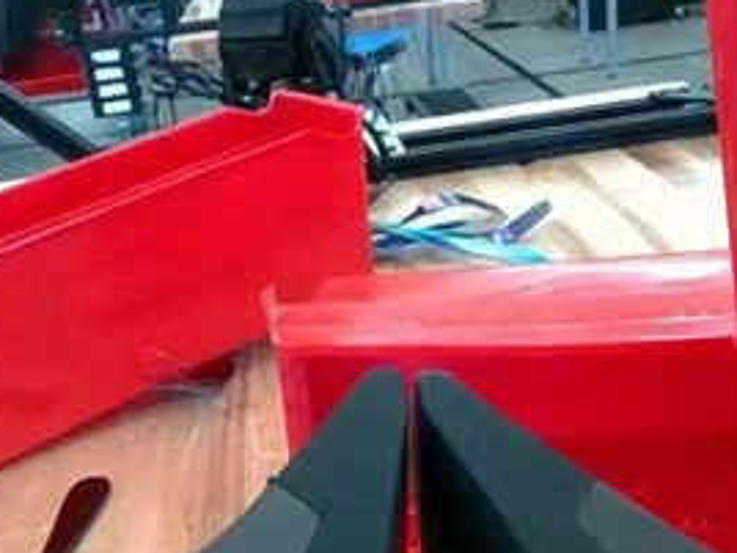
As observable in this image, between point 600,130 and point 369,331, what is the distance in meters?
0.518

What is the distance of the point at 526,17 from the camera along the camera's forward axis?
13.696 ft

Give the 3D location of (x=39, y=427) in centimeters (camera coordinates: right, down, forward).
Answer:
(-15.9, 7.3, 42.7)

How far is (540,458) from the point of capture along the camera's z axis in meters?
0.081

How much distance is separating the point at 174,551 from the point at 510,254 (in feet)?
0.991

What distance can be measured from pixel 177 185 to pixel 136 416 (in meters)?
0.124

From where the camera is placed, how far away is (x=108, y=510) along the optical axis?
38.9 cm

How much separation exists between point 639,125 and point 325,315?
526mm

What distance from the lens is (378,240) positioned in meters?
0.622

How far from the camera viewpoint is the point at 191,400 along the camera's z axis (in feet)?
1.532

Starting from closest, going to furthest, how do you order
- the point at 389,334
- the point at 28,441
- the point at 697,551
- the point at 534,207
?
the point at 697,551, the point at 389,334, the point at 28,441, the point at 534,207

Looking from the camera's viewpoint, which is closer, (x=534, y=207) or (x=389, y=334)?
(x=389, y=334)

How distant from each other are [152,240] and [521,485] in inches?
14.53

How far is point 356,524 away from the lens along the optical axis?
0.068 m

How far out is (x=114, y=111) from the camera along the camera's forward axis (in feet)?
7.589

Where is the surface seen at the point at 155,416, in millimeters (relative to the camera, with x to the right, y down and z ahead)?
(-109, 71, 454)

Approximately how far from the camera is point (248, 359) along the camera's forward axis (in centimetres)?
50.0

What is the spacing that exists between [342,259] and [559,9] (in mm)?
3985

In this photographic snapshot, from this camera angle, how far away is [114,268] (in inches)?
16.49

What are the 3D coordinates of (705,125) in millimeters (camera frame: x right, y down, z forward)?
(287, -130, 773)

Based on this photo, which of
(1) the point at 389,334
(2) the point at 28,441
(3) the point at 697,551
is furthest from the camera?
(2) the point at 28,441

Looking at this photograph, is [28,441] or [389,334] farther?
[28,441]
